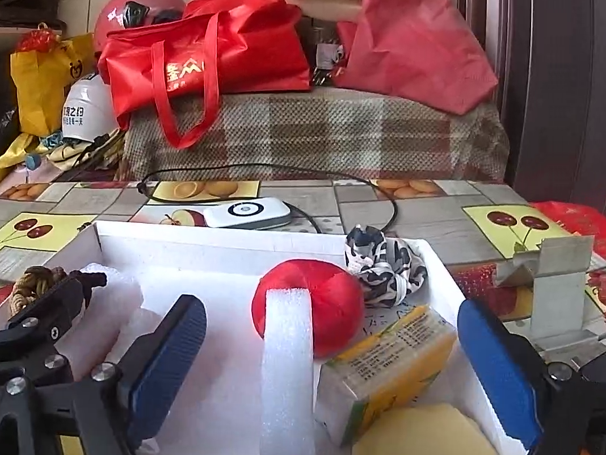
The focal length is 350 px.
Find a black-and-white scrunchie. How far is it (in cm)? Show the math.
Position in the image: (384, 264)
Opposite edges: (365, 227), (402, 300)
Apparent size = sqrt((402 - 365)^2 + (300 - 227)^2) = 82 px
Actual size: about 6.0 cm
Depth = focal length * actual size / apparent size = 350 * 6.0 / 82 = 25.6 cm
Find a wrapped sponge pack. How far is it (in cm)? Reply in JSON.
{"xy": [387, 369], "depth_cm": 13.6}
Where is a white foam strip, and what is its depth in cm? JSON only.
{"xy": [287, 392], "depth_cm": 11.3}
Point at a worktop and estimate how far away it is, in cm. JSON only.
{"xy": [449, 210], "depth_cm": 41.8}
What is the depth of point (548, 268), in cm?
21.3
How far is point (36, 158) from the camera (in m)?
0.555
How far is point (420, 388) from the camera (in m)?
0.155
